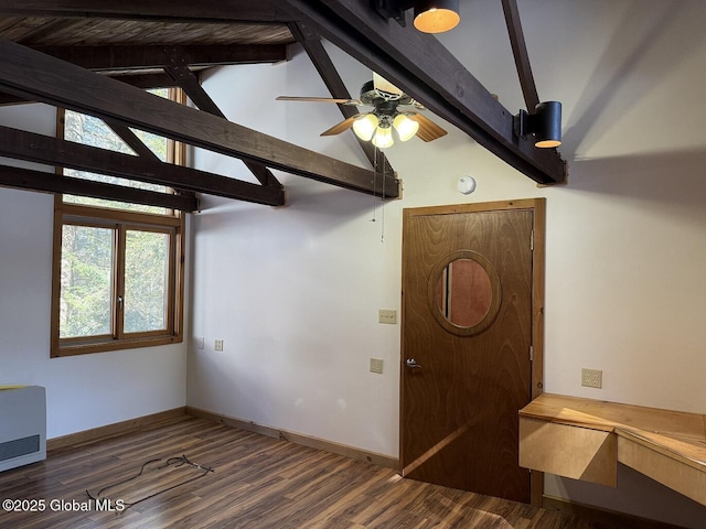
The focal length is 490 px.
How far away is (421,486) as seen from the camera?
362cm

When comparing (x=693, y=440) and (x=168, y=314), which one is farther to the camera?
(x=168, y=314)

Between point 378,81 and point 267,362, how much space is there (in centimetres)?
311

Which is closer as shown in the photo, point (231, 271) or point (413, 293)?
point (413, 293)

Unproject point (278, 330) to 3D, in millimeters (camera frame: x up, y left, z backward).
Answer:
(-624, 707, -4633)

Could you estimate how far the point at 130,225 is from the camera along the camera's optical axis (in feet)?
15.9

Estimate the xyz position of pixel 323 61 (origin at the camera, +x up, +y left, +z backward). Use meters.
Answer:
(1.46, 0.21, -3.50)

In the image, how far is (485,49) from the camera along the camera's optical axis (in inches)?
141

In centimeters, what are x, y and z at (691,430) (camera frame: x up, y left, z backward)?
(-85, -174, -250)

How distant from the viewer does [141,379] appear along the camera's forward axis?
16.2ft

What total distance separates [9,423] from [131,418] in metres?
1.21

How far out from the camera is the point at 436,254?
3689 millimetres

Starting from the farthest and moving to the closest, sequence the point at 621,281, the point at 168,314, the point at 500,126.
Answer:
the point at 168,314
the point at 621,281
the point at 500,126

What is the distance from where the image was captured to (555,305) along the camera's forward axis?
3275 mm

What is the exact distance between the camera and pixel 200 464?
3938 mm

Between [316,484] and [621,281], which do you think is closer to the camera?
[621,281]

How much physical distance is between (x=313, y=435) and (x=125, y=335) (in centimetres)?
215

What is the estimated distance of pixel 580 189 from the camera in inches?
126

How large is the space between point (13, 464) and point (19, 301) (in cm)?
128

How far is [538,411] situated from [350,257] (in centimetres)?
197

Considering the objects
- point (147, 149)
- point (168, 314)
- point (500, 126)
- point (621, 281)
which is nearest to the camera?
point (500, 126)

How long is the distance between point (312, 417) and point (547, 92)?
10.6ft

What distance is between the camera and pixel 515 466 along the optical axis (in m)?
3.35
